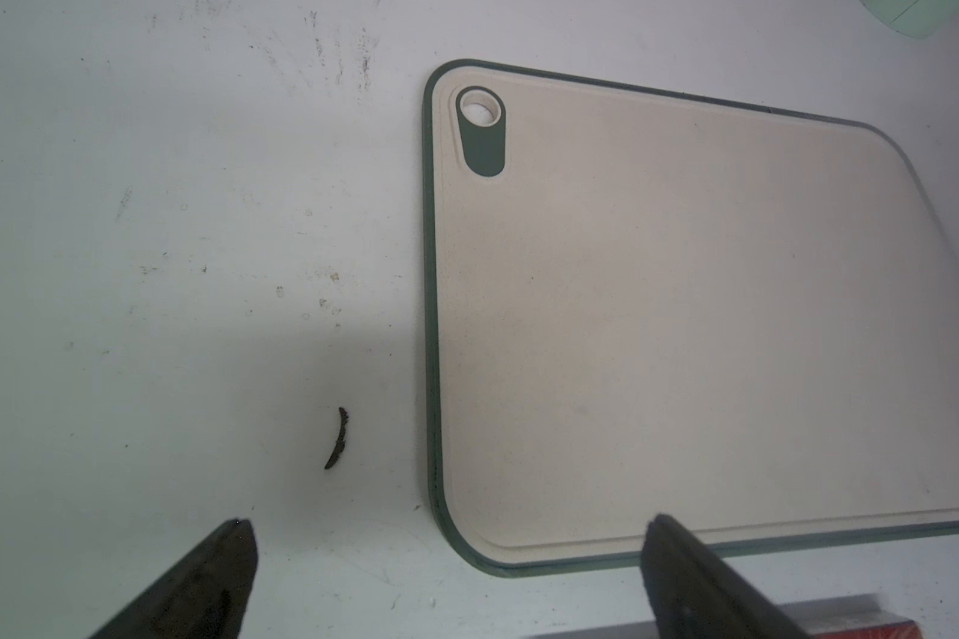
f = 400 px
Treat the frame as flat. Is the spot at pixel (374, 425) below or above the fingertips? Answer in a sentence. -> The spot at pixel (374, 425) appears above the fingertips in the frame.
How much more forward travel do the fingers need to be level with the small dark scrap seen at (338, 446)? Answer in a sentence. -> The forward distance from the fingertips along the approach axis to the small dark scrap seen at (338, 446) is 7.4 centimetres.
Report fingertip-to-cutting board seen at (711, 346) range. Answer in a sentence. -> The Euclidean distance from the gripper fingertips to the cutting board seen at (711, 346) is 21.0 centimetres.
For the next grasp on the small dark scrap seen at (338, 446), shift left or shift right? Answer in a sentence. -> Horizontally, the small dark scrap seen at (338, 446) is offset from the gripper to the left.
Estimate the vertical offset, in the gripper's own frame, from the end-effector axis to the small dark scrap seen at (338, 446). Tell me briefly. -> Go 4.6 centimetres down.
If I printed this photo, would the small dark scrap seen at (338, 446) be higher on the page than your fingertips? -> Yes.
